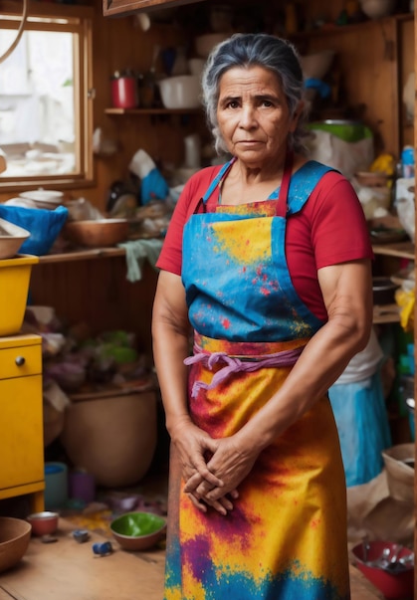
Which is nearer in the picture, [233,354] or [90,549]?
[233,354]

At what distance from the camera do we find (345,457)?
4.41 meters

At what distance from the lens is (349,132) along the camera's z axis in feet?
15.7

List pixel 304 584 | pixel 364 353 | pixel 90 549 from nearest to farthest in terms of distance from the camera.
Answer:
pixel 304 584 < pixel 90 549 < pixel 364 353

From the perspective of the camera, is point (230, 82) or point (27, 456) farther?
point (27, 456)

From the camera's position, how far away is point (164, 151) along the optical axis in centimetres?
566

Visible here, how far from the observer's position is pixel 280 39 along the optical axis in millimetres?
2176

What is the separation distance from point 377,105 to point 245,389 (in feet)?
10.1

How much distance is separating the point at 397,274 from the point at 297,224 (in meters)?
2.44

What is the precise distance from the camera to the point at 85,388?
4.99 metres

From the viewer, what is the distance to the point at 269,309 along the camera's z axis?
7.00 feet

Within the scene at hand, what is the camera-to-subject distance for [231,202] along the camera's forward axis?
2.27 m

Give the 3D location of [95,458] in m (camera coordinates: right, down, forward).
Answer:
(-0.58, 0.81, 4.95)

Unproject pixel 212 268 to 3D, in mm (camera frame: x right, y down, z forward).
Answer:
(9, -73, 2205)

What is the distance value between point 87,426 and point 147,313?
102cm

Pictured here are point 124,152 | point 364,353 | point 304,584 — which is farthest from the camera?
point 124,152

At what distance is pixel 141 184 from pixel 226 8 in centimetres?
111

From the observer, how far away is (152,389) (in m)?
5.13

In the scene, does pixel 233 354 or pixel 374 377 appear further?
pixel 374 377

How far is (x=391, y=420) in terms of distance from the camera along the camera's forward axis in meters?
5.02

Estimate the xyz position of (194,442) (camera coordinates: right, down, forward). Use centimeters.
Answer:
(-3, 32, 219)

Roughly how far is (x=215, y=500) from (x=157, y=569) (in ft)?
4.62

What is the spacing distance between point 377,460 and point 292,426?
7.75ft
